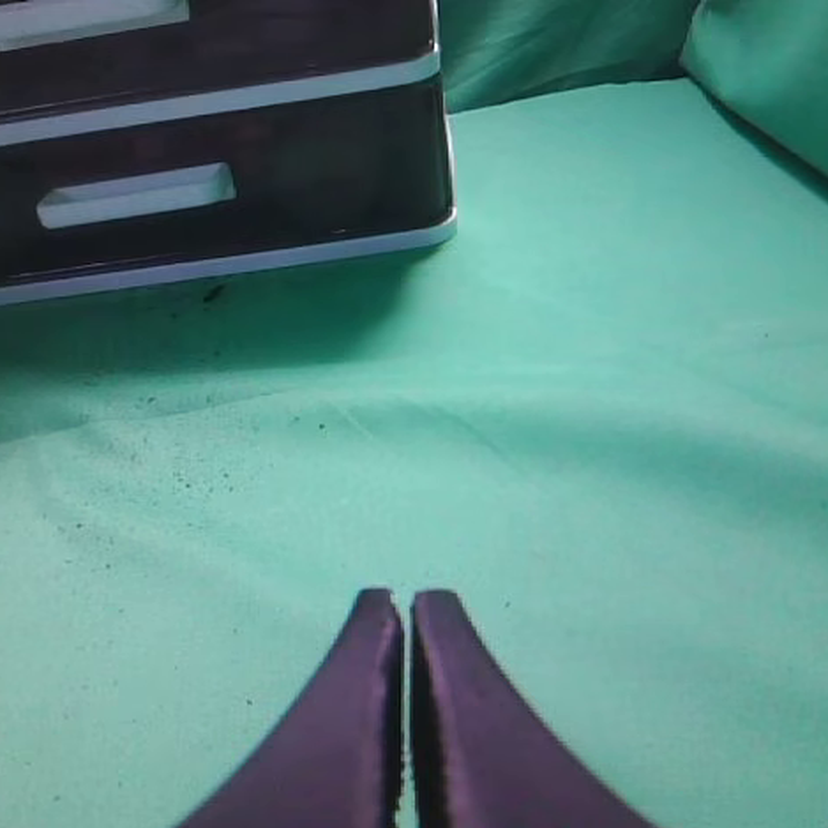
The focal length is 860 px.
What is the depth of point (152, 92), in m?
0.435
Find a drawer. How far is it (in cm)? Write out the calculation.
Position in the image: (210, 195)
Edge pixels: (149, 125), (173, 277)
Size in the image = sqrt((173 - 149)**2 + (277 - 125)**2) = 154 px
True size ~ 8.3 cm
Depth = focal length * true size / size in the image = 860 * 8.3 / 154 = 46.4 cm
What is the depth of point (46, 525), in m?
0.336
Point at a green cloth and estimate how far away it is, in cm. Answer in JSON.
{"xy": [654, 415], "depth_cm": 32.3}
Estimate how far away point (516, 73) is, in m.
0.649
